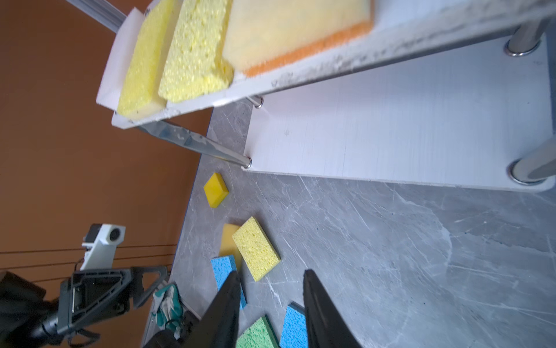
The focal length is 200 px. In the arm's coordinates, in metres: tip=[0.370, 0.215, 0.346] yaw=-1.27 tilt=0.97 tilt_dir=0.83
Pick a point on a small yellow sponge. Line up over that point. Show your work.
Small yellow sponge: pixel (252, 241)
Spot straight below the gripper: (379, 249)
Gap right in the image ≈ -0.278 m
Gap up in the image ≈ 0.013 m
Image right, in the arm's axes = (cos(yaw), sin(yaw)) = (cos(-1.27), sin(-1.27)) = (0.296, -0.955)
Image up, in the arm's axes = (-sin(yaw), cos(yaw)) = (0.955, 0.296)
Move = gap right × image right + gap up × image up = -0.278 × (0.296, -0.955) + 0.013 × (0.955, 0.296) = (-0.070, 0.269) m
Goal = tip + move = (0.370, 0.215) + (-0.070, 0.269) = (0.300, 0.484) m
Distance to move = √((-0.070)² + 0.269²) = 0.278 m
Lined up before the move (within 0.02 m)? 0.278 ≥ 0.02, so no
